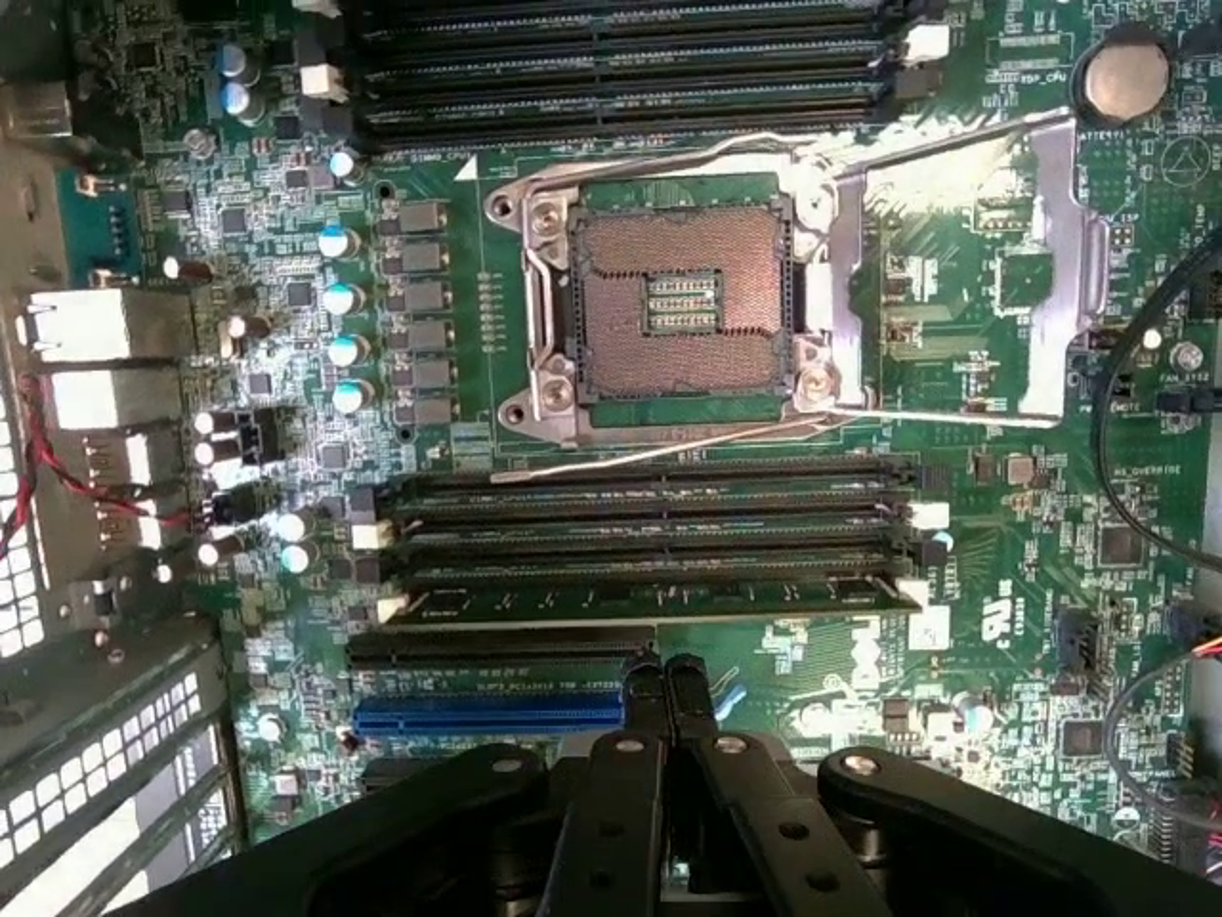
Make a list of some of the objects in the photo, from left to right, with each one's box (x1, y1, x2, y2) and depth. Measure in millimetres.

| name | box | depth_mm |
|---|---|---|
| green computer motherboard | [92, 0, 1222, 858] | 204 |
| silver cylindrical capacitor | [162, 256, 214, 285] | 196 |
| silver cylindrical capacitor | [193, 439, 242, 468] | 205 |
| silver cylindrical capacitor | [193, 411, 239, 437] | 203 |
| silver cylindrical capacitor | [197, 533, 246, 567] | 209 |
| silver cylindrical capacitor | [218, 42, 262, 88] | 194 |
| silver cylindrical capacitor | [221, 82, 267, 126] | 196 |
| silver cylindrical capacitor | [225, 315, 271, 340] | 199 |
| silver cylindrical capacitor | [317, 224, 361, 260] | 198 |
| silver cylindrical capacitor | [321, 283, 365, 317] | 199 |
| silver cylindrical capacitor | [327, 334, 370, 369] | 202 |
| silver cylindrical capacitor | [332, 378, 376, 415] | 204 |
| black PCIe slot | [346, 625, 657, 671] | 214 |
| blue PCIe slot | [353, 692, 622, 737] | 216 |
| black PCIe slot | [388, 491, 909, 531] | 206 |
| black PCIe slot | [397, 522, 894, 565] | 210 |
| black PCIe slot | [399, 544, 909, 590] | 213 |
| black cable | [1104, 650, 1222, 833] | 212 |

